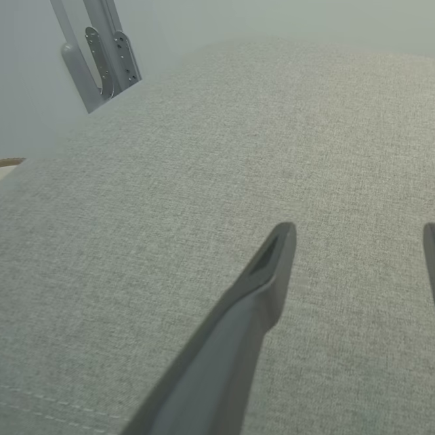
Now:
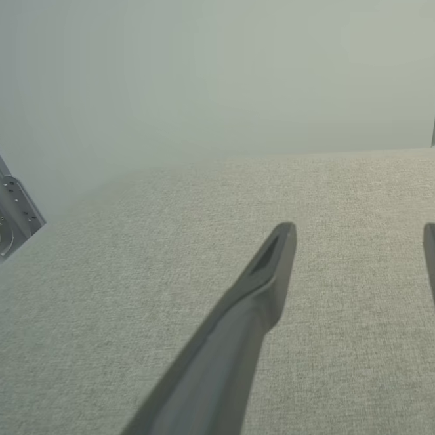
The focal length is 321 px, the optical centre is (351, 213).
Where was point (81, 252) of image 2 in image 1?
[219, 72]
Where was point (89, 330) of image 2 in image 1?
[240, 119]
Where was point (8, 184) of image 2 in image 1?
[118, 40]
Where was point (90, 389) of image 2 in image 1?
[248, 153]
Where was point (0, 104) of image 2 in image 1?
out of view
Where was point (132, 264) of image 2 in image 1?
[268, 85]
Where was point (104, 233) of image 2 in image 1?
[237, 62]
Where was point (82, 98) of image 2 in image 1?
out of view
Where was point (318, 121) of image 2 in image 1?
[418, 24]
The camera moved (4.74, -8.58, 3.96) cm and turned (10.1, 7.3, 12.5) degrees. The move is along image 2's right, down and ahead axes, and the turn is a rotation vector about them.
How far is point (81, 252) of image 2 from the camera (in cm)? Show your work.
Same point in image 1: (219, 72)
Lens distortion: too large to triangulate
Estimated depth ≈ 28.0 cm
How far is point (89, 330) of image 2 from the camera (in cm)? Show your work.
Same point in image 1: (240, 119)
Lens distortion: too large to triangulate
Estimated depth ≈ 20.9 cm
